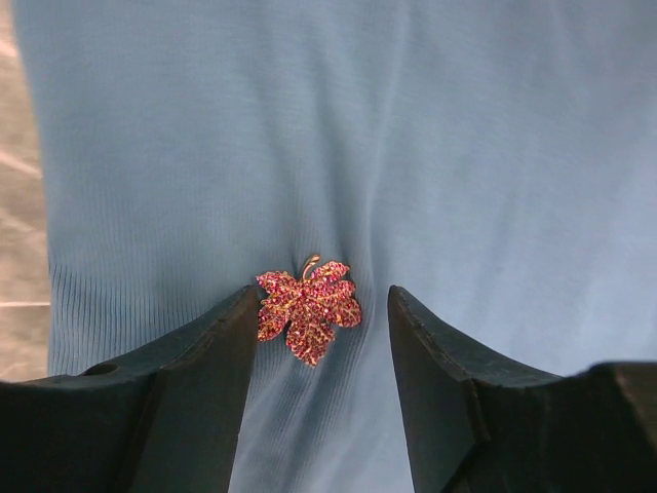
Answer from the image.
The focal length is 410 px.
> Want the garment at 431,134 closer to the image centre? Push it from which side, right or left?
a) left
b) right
b
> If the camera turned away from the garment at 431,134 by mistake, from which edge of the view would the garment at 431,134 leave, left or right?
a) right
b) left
a
